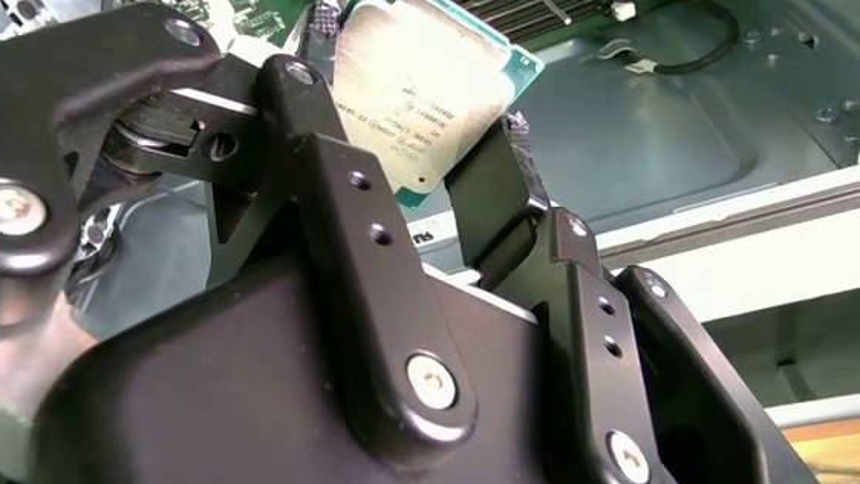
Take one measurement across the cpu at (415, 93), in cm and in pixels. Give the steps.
Actual size ≈ 4.3 cm
Edges: (338, 42), (480, 137)
Size in the image = √((480 − 338)² + (137 − 42)²) = 171 px
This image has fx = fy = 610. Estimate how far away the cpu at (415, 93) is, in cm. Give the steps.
Depth = focal length × actual size / size in the image = 610 × 4.3 / 171 = 15.3 cm
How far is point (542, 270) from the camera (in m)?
0.11
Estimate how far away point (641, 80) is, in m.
0.28
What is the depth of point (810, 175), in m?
0.21
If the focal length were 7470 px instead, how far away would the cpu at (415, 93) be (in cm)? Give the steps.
Depth = focal length × actual size / size in the image = 7470 × 4.3 / 171 = 187.8 cm
